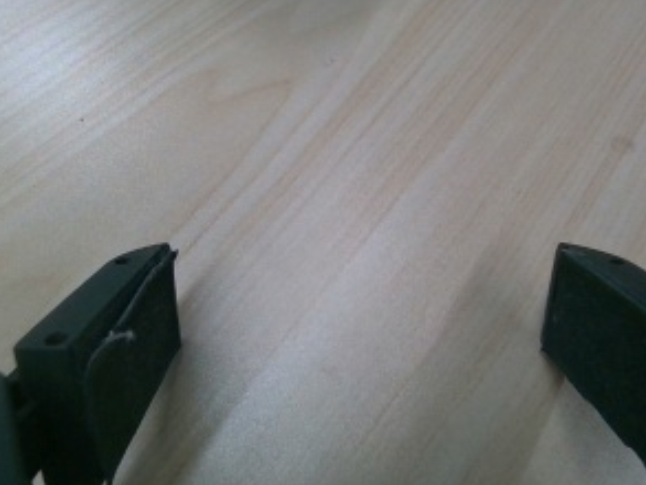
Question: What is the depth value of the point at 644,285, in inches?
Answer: roughly 2.9 in

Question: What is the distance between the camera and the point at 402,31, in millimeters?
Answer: roughly 156 mm

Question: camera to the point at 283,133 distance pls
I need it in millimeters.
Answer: roughly 135 mm

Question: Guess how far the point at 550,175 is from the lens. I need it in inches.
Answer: roughly 5.1 in

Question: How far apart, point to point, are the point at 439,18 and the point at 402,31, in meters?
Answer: roughly 0.015 m

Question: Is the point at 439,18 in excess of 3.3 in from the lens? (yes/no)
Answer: yes

